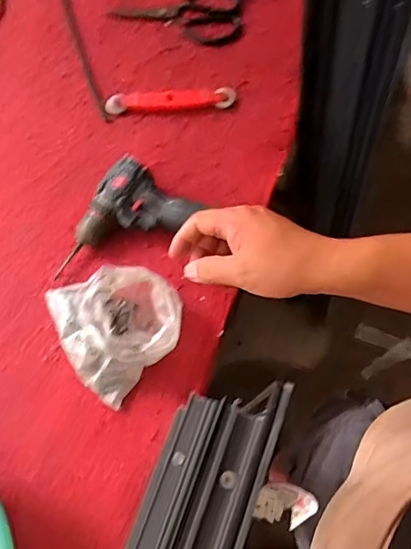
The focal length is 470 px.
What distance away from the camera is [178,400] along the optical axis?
63.1 centimetres

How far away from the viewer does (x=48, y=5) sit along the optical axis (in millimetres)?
819

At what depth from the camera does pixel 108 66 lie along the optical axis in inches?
30.40

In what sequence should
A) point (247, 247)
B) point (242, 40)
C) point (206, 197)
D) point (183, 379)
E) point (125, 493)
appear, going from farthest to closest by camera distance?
point (242, 40), point (206, 197), point (183, 379), point (125, 493), point (247, 247)

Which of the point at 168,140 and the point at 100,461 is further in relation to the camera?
the point at 168,140

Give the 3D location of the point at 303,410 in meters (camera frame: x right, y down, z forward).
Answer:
(0.339, 0.472, 1.635)

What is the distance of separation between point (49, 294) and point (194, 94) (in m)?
0.385

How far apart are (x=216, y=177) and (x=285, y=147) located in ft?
0.397

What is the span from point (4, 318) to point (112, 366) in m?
0.181

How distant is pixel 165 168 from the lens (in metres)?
0.729

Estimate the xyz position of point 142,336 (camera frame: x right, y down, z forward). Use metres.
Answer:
(-0.078, 0.077, 0.586)

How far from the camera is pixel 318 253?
425mm

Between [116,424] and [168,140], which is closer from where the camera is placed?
[116,424]

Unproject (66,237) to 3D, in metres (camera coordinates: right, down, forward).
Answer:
(-0.203, -0.053, 0.687)

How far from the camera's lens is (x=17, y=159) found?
0.726 metres

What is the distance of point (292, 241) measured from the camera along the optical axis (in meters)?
0.430

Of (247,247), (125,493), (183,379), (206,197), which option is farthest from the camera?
(206,197)

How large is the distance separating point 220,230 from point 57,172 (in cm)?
36.4

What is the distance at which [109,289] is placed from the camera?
0.604 m

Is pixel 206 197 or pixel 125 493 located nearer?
pixel 125 493

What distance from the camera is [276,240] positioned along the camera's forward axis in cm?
43.0

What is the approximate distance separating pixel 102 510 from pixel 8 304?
30.3 cm

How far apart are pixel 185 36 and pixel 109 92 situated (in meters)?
0.173
